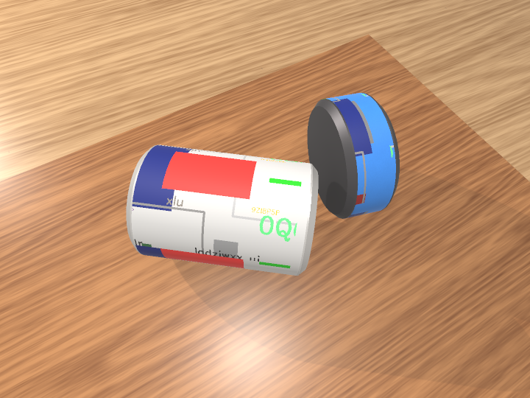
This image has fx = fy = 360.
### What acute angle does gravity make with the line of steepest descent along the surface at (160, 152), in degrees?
64

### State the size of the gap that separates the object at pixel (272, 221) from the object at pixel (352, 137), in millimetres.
11

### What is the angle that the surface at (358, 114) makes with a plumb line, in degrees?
87

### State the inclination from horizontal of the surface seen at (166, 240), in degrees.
64

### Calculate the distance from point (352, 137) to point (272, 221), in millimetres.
69

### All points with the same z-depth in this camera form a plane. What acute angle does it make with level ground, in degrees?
29

